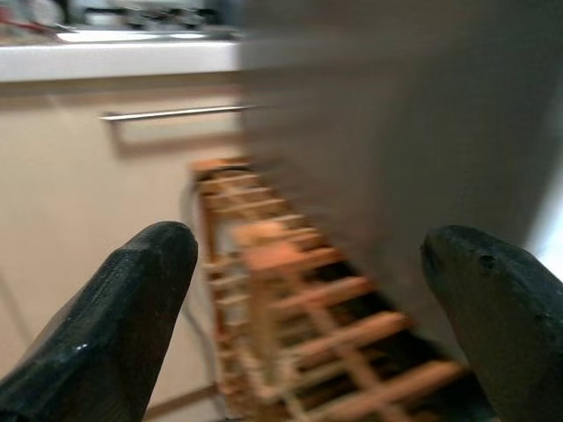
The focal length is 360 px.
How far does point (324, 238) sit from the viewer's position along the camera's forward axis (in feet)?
1.215

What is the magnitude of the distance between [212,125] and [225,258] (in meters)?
0.224

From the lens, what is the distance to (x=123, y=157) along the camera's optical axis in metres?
0.486

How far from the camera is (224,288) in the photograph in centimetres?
59.7

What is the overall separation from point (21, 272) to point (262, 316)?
14.78 inches

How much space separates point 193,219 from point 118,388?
520 mm

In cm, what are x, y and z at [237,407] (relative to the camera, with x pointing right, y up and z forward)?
(-9.2, -42.2, 74.1)

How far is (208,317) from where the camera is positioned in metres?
0.687

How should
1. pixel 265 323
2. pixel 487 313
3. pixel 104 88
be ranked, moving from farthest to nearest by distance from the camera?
pixel 104 88 > pixel 265 323 > pixel 487 313

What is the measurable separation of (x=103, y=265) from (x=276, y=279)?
26.3cm

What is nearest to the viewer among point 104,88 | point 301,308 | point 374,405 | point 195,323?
point 374,405

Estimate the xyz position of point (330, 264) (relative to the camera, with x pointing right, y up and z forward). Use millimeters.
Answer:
(48, -56, 344)

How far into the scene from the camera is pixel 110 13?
0.795 metres

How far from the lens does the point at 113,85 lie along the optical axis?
444mm

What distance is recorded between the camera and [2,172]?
43.7 cm

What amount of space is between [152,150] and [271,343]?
0.307 m

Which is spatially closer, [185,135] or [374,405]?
[374,405]

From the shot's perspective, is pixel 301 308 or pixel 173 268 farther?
pixel 301 308

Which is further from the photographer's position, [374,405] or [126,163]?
[126,163]

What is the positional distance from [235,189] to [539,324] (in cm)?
42.7

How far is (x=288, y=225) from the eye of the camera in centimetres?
39.1

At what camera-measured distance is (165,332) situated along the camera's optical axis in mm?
80

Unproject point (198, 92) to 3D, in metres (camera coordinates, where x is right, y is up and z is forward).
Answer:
(-0.114, 0.157, 0.490)
